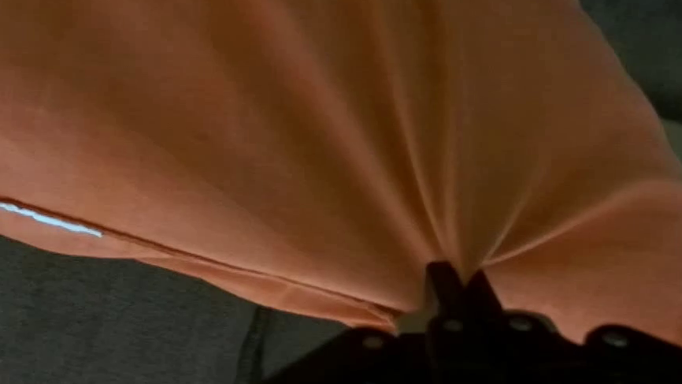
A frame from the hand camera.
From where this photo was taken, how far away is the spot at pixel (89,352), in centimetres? Roughly 31 cm
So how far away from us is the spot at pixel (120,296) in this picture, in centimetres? Roughly 33 cm
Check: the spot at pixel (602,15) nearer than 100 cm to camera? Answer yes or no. Yes
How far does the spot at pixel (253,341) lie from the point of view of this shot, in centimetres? Roughly 36 cm
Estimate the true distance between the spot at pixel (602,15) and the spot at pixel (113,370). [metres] Roughly 0.55 m
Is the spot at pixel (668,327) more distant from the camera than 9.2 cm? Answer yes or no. Yes
